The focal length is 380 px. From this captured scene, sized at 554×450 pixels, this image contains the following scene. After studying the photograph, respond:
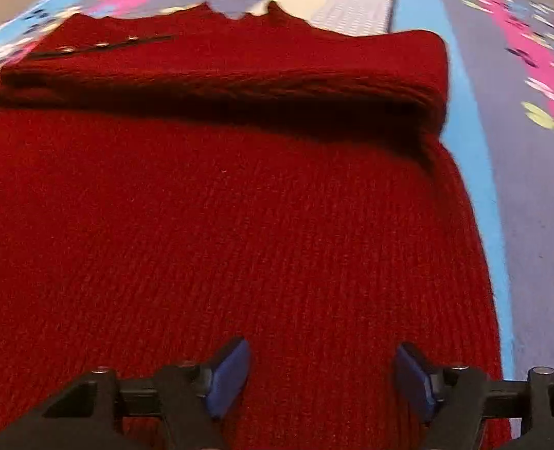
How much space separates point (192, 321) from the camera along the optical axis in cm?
17.0

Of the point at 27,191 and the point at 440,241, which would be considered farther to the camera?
the point at 27,191

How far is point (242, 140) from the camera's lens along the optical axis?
0.843 feet

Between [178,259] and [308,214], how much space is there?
0.07 m

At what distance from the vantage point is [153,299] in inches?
6.98

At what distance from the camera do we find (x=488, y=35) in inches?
22.04

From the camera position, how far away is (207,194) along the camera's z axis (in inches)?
8.84

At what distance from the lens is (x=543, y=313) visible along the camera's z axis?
185 mm

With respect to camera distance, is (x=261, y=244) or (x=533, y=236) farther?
(x=533, y=236)

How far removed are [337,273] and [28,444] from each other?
0.16 metres

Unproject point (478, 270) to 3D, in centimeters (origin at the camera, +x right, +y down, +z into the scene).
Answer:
(10.6, 2.3, 18.4)

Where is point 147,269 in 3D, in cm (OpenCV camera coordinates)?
(-6.7, 2.2, 18.9)

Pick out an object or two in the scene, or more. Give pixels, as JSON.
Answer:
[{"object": "thick band", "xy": [245, 77]}]

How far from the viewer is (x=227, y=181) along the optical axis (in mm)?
232

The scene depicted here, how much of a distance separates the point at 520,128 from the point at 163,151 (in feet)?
1.12

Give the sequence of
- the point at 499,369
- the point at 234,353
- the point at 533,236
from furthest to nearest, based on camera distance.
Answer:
the point at 533,236 > the point at 499,369 > the point at 234,353

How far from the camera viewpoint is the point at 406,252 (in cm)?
19.5

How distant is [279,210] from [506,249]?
14.9 centimetres
